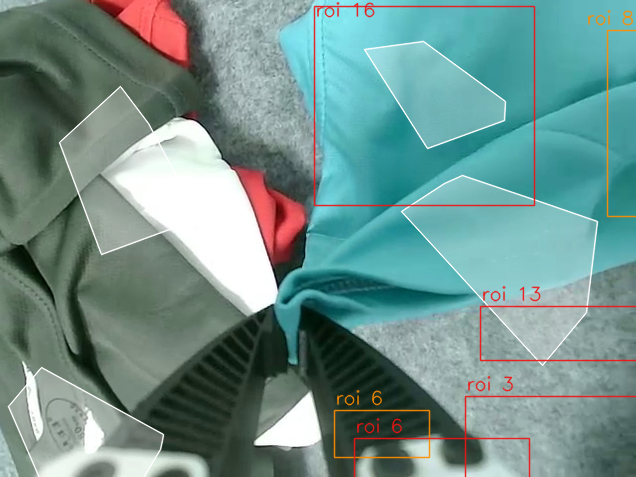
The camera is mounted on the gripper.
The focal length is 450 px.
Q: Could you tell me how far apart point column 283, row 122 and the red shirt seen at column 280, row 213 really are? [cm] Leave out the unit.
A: 4.1
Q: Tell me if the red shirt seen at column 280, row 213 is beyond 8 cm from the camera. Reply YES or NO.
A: YES.
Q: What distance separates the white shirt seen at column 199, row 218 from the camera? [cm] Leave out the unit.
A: 16.0
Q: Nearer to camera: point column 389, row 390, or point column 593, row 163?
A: point column 389, row 390
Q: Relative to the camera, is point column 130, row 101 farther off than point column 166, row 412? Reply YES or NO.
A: YES.
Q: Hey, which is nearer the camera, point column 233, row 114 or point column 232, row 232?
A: point column 232, row 232
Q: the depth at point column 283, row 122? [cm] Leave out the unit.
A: 18.3
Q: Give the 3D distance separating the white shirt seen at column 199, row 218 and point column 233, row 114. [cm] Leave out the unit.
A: 5.1
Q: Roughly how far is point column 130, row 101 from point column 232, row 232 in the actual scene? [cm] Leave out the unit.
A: 5.9
